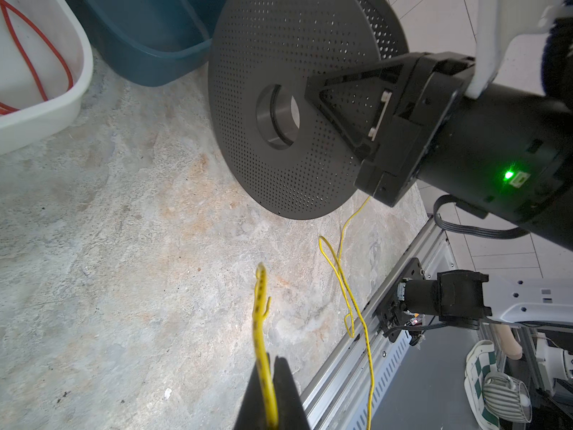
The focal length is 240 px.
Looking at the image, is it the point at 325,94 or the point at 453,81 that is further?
the point at 325,94

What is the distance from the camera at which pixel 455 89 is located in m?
0.11

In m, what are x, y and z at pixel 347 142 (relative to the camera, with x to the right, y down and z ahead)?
(0.044, -0.049, 0.186)

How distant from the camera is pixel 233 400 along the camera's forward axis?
0.853ft

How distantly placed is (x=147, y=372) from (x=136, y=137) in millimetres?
221

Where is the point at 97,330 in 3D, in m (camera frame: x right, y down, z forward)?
(-0.168, 0.095, 0.194)

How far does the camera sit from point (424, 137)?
125mm

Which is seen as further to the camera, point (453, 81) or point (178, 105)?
point (178, 105)

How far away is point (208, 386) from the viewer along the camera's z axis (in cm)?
24.5

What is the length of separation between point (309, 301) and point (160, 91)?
1.062 feet

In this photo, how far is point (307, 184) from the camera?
9.48 inches

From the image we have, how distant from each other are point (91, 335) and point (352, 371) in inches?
14.53

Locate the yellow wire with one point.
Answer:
(258,327)

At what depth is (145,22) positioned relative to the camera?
0.892 feet

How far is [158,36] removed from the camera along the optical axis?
0.916 feet

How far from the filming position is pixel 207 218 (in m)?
0.28

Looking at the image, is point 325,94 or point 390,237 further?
point 390,237

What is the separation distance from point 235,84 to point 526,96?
0.711 feet
